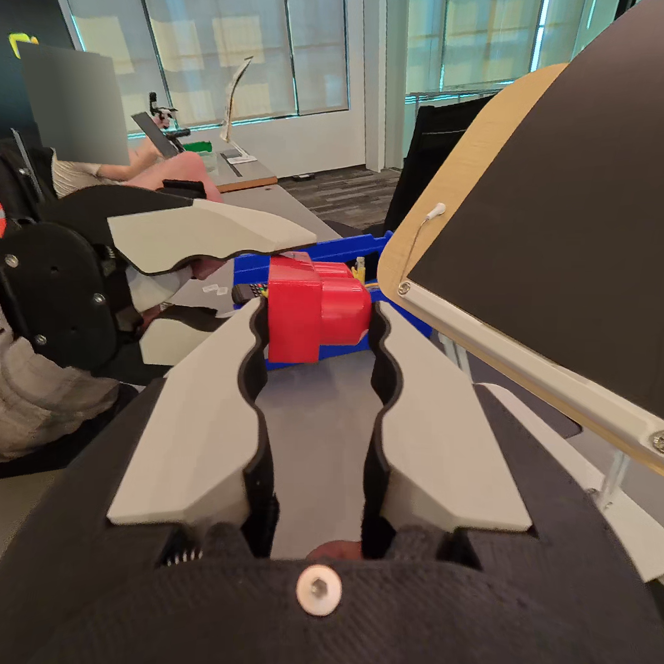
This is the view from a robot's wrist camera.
1. What is the depth value of pixel <512, 46>? (Unit: metres)
5.0 m from the camera.
2. Kindly provide the distance between pixel <545, 26> and pixel <359, 54>. (Unit: metres)
It comes to 2.5 m.
3. Has pixel <240, 132> got more than 2 m of space between it and the camera? Write 1 for yes and 0 for no.
1
